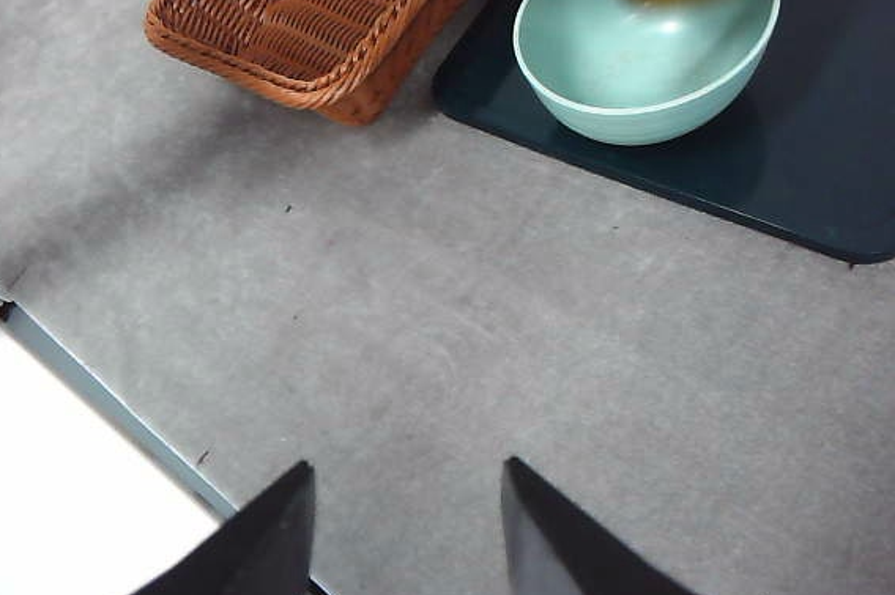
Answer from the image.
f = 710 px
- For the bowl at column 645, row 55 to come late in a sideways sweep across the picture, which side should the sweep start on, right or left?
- Left.
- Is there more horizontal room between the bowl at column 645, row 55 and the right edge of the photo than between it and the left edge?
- No.
